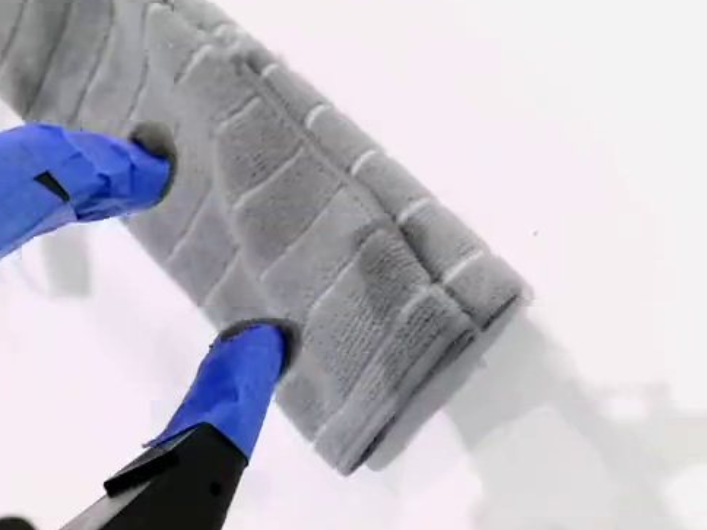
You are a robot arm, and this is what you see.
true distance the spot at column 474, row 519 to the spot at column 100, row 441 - 7.7 inches
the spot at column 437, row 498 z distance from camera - 9.9 inches
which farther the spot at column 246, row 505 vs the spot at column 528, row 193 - The spot at column 246, row 505
